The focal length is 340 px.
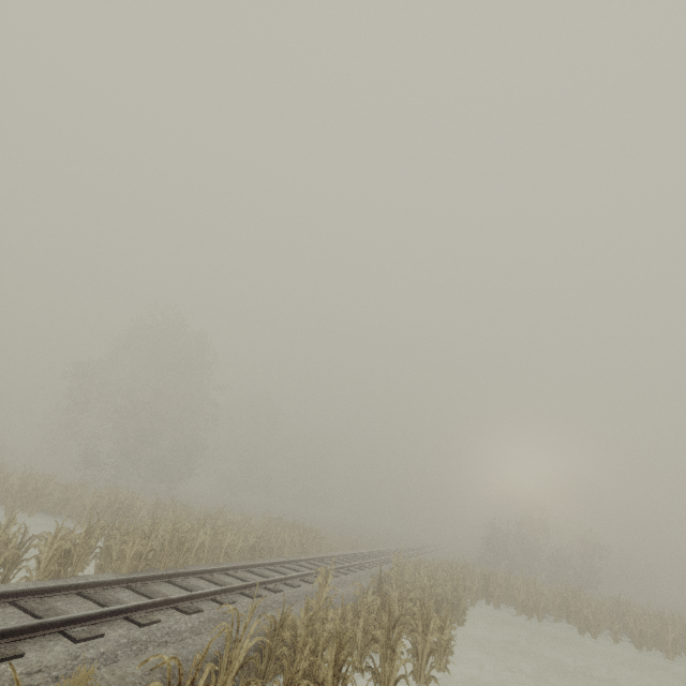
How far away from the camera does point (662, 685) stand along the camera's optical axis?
43.9 feet

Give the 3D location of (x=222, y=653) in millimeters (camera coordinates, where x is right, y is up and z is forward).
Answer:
(-2317, -5962, 6590)

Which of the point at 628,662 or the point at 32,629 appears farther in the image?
the point at 628,662

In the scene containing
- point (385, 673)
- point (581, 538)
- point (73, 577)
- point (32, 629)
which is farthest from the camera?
point (581, 538)

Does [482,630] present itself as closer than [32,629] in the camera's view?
No

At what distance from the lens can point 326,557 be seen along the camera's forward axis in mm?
18062

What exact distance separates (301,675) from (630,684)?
1428 cm

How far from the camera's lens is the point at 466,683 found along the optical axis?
984 cm

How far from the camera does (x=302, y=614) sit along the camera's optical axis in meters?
8.23

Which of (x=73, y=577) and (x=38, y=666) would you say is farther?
(x=73, y=577)

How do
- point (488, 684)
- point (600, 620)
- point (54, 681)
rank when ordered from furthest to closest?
point (600, 620) → point (488, 684) → point (54, 681)

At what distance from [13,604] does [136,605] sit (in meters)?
2.02

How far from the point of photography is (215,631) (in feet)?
24.0

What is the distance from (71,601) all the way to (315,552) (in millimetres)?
16361

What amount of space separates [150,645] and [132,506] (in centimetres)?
1406

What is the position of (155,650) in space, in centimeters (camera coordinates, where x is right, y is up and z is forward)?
(-332, -545, 609)

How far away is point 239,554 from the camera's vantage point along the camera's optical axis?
15562mm

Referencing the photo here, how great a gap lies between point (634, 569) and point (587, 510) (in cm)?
1072

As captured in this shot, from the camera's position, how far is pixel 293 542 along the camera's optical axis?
18.4 m
